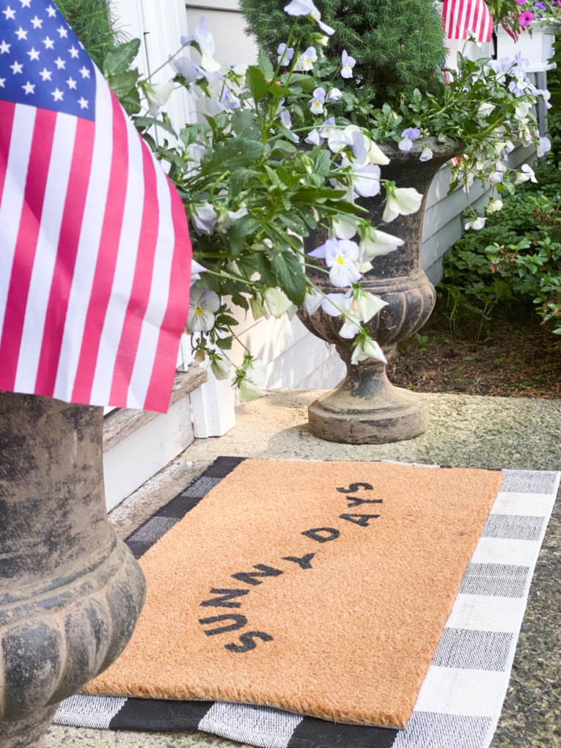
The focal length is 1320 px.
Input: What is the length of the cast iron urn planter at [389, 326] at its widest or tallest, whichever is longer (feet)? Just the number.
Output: 2.0
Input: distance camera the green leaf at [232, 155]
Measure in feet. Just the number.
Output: 4.5
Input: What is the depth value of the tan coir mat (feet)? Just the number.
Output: 6.4
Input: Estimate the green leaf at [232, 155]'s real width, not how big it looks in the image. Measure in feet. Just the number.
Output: 0.1
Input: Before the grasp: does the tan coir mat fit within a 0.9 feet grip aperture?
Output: No.
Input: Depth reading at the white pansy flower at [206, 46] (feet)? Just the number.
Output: 4.7
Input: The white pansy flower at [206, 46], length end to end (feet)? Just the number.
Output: 0.2
